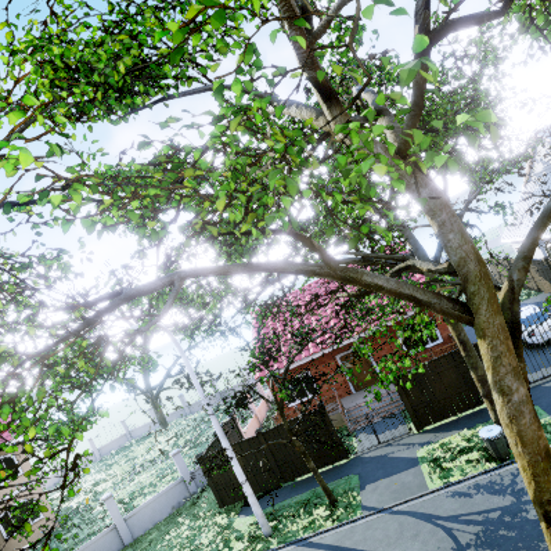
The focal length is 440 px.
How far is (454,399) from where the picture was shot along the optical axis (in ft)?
57.3

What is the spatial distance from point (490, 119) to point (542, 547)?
11.3m

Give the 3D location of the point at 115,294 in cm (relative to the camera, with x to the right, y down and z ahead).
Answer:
(-271, 33, 751)

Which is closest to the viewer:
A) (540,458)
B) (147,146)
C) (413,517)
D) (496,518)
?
(147,146)

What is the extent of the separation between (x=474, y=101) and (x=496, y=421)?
405 inches

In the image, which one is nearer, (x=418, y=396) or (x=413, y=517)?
(x=413, y=517)

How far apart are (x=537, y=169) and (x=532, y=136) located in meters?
3.03

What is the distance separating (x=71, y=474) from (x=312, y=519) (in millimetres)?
36277

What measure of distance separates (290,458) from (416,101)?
640 inches

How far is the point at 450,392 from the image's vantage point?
1746 centimetres

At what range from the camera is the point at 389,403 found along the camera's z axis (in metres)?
20.8

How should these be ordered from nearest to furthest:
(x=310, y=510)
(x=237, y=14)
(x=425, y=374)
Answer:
(x=237, y=14), (x=310, y=510), (x=425, y=374)

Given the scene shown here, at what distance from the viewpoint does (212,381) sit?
43363mm

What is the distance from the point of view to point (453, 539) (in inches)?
444

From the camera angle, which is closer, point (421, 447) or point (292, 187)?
point (292, 187)

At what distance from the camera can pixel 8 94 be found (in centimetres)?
614

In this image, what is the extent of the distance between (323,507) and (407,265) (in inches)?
472

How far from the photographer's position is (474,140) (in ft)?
8.21

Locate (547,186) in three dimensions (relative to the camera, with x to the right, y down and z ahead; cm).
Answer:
(1864, -607, 3051)

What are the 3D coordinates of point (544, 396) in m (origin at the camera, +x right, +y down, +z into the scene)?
(9.74, 4.40, 15.90)

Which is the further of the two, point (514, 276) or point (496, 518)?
point (496, 518)

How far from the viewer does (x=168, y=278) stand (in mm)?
7204

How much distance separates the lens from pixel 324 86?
6.72 m
